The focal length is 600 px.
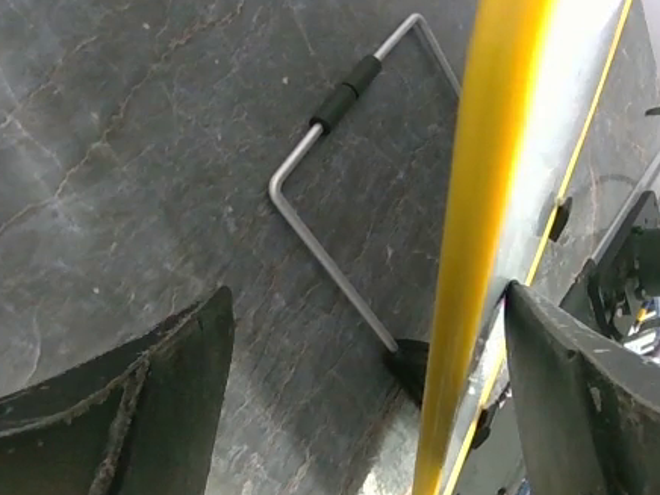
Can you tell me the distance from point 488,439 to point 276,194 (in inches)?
7.97

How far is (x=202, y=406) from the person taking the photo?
124 millimetres

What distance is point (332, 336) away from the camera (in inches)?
10.35

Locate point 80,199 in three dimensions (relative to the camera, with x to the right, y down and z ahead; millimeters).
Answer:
(-77, -15, 190)

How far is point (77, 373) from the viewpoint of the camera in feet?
0.317

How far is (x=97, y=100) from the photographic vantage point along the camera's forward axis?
0.640 ft

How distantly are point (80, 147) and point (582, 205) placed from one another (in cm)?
40.3

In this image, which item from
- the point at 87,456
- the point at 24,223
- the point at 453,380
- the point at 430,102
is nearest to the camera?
the point at 87,456

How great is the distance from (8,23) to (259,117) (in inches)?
3.65

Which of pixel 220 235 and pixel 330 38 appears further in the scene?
pixel 330 38

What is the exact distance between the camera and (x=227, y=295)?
14.7 cm

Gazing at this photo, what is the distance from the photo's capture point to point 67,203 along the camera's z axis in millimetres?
187

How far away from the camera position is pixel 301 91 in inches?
10.20

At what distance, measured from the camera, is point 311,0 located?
0.874 ft

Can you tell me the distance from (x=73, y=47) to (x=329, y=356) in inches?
6.05

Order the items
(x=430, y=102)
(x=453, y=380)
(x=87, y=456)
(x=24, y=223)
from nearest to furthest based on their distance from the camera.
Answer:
(x=87, y=456)
(x=453, y=380)
(x=24, y=223)
(x=430, y=102)

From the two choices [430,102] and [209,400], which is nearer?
[209,400]

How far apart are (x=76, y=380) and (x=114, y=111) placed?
128mm

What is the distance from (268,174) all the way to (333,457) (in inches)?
4.88

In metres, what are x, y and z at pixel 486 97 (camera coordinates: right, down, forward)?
(0.024, -0.023, 0.090)

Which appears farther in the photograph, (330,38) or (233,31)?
(330,38)

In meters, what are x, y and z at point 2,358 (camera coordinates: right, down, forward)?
(-0.091, 0.031, 0.172)

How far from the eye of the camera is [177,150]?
8.46 inches
